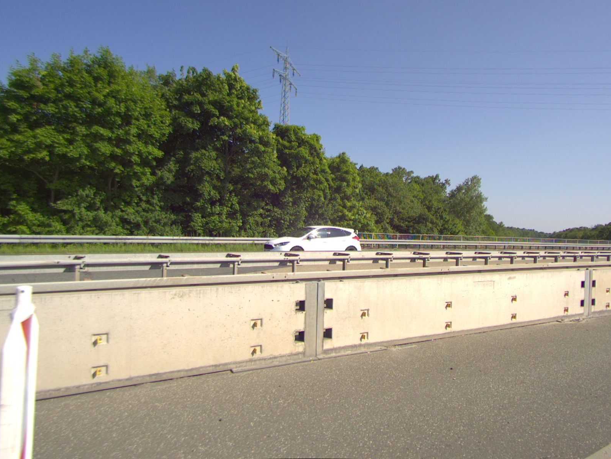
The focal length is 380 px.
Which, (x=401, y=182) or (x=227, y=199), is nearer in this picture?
(x=227, y=199)

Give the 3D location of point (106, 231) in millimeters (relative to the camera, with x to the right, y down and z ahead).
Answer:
(-10262, 91, 19558)

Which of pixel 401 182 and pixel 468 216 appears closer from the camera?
pixel 401 182

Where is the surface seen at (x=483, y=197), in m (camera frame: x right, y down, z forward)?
(32.31, -5.63, 67.84)

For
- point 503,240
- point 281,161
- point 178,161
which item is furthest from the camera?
point 503,240

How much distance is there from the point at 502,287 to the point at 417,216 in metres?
44.5

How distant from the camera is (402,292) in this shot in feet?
16.6

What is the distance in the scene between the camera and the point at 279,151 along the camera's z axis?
2992cm

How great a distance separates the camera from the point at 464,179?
67.8 meters

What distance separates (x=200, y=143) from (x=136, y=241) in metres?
6.70

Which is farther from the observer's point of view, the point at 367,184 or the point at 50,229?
the point at 367,184

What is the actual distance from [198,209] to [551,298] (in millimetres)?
19994

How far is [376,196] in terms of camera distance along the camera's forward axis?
52.0 meters

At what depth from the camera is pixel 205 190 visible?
21295 millimetres

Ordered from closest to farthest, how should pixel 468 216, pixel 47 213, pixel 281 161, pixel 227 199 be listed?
pixel 47 213 → pixel 227 199 → pixel 281 161 → pixel 468 216

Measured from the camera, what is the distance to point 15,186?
65.3ft

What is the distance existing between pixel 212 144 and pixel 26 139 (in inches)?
333

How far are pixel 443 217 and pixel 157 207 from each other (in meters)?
39.2

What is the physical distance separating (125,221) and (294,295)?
62.8 feet

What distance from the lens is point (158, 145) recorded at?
2349 centimetres

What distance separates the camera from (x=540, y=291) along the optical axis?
6.49 metres

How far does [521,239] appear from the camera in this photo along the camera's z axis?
3465 centimetres

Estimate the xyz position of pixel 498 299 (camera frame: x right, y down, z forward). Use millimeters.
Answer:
(3095, 1074, 5962)
